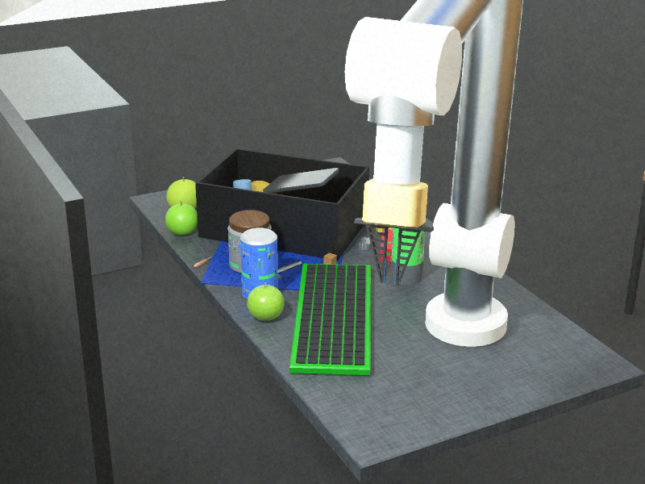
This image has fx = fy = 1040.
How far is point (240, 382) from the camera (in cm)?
282.6
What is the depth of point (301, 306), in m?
1.850
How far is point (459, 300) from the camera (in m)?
1.759
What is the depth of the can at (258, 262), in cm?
184.3
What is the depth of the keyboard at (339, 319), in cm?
181.3
